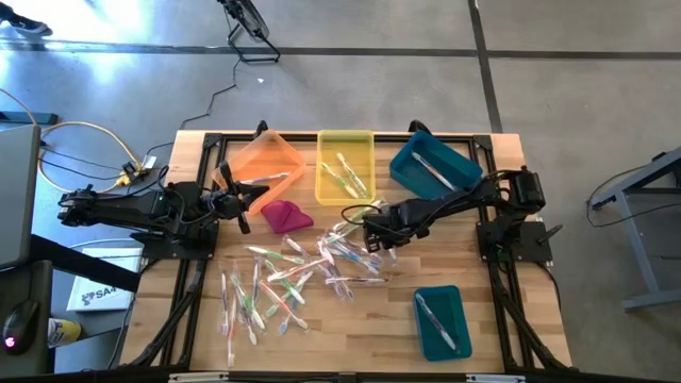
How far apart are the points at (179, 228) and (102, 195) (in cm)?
19.2
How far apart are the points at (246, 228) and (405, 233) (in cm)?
38.8
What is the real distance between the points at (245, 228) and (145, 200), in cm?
23.3
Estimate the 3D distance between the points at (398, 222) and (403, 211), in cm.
4.2
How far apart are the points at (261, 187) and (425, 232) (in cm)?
47.5
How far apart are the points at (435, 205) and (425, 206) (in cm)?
2.6
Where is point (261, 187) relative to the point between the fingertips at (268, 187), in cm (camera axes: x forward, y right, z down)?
-1.6, -1.5, 0.0
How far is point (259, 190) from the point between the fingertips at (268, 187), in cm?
2.8
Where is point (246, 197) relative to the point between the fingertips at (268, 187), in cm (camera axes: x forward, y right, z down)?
-1.5, -5.3, 2.4
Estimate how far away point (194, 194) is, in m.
0.717
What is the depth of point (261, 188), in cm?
84.3
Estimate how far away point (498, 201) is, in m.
0.683
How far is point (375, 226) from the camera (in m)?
0.849
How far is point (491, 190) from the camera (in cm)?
69.0
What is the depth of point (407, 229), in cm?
80.3
